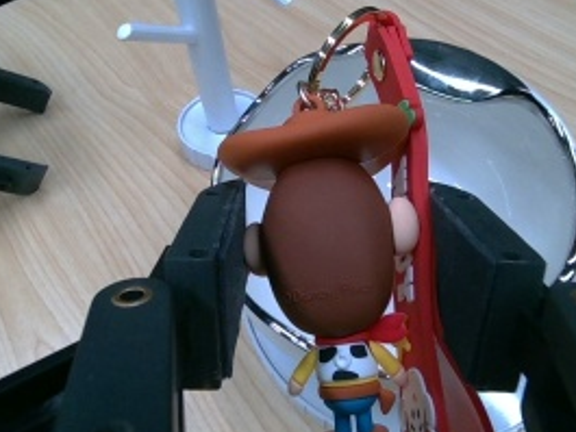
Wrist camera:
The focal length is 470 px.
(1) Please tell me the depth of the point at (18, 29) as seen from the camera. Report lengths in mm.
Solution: 393 millimeters.
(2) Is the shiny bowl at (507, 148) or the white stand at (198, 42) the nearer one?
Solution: The shiny bowl.
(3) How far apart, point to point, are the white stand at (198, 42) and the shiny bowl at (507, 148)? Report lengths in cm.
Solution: 15.6 centimeters.
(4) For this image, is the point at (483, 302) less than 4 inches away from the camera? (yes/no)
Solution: Yes.
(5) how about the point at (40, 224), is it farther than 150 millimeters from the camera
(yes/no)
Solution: Yes.
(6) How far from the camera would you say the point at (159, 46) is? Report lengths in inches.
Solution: 14.4 inches.
